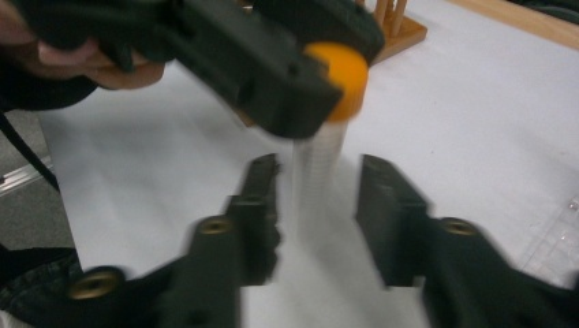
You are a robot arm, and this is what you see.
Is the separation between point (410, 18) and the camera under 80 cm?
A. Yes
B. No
A
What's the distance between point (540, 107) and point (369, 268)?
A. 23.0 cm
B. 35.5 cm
A
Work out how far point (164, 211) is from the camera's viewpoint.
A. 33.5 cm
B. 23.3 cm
B
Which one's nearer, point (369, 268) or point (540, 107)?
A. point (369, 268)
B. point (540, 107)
A
